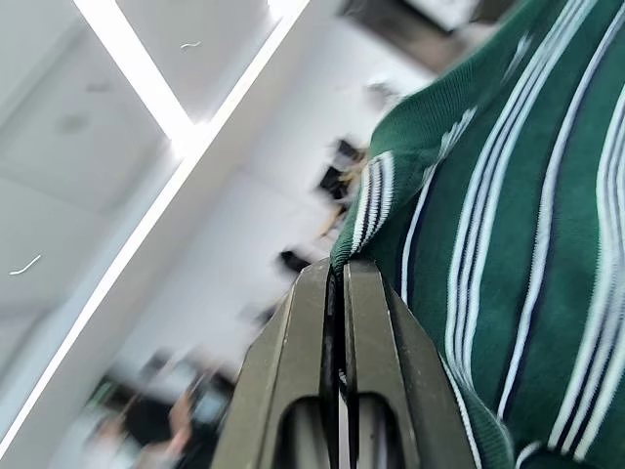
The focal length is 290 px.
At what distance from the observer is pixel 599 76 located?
136 mm

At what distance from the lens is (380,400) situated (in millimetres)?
55

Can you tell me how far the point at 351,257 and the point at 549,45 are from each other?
0.479ft

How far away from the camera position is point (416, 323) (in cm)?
6.5

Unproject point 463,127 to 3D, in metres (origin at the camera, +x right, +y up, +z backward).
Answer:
(0.056, 0.049, -0.119)

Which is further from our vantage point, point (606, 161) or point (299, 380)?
point (606, 161)

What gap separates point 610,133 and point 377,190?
12.5 cm

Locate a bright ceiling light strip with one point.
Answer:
(137, 67)

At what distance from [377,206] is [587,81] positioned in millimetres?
133

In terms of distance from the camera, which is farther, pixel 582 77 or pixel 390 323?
pixel 582 77

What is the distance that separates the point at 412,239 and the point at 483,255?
29mm

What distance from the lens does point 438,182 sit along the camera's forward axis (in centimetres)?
11.3

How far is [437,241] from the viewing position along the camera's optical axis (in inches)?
4.32

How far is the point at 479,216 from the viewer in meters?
0.11

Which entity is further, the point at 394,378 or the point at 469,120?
the point at 469,120

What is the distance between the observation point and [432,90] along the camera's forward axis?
112mm

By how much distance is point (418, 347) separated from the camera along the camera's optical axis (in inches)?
2.41

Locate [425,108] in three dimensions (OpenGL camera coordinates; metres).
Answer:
(0.039, 0.053, -0.112)
